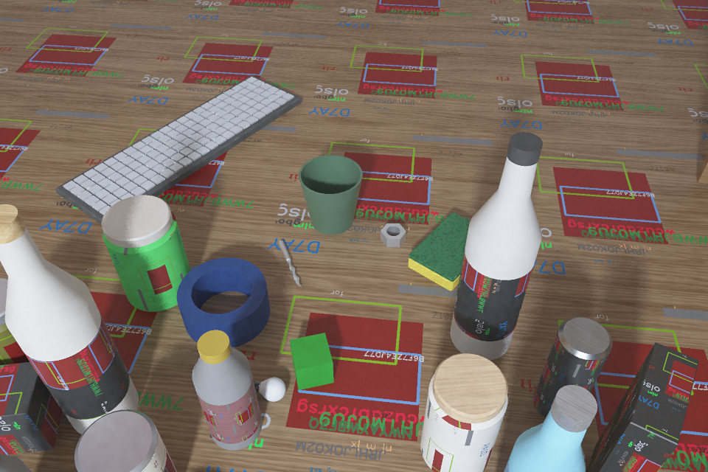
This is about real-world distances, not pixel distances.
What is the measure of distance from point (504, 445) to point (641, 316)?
0.896 ft

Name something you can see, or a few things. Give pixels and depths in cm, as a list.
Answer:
- box (647,415): 49.0 cm
- bulb (271,389): 70.1 cm

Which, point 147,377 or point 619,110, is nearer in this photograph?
point 147,377

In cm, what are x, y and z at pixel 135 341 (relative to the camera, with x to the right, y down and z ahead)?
(-27.6, 13.3, 77.9)

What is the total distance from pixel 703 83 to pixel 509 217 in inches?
33.22

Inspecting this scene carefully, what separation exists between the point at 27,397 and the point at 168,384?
15.3 centimetres

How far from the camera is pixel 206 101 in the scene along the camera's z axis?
3.747ft

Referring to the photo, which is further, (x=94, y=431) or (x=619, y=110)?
(x=619, y=110)

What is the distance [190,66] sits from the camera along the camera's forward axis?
1261 mm

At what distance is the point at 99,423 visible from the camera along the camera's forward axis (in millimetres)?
580

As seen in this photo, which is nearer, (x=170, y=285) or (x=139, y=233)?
(x=139, y=233)

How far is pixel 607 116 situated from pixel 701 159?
17.7 centimetres

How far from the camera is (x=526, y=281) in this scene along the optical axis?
2.201ft

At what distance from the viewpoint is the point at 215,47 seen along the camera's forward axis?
131.5 cm

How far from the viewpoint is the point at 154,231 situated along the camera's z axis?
72.6 cm

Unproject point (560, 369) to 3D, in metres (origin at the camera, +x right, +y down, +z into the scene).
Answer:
(0.212, 0.137, 0.634)

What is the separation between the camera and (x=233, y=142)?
105.8cm

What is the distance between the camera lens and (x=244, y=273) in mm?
797
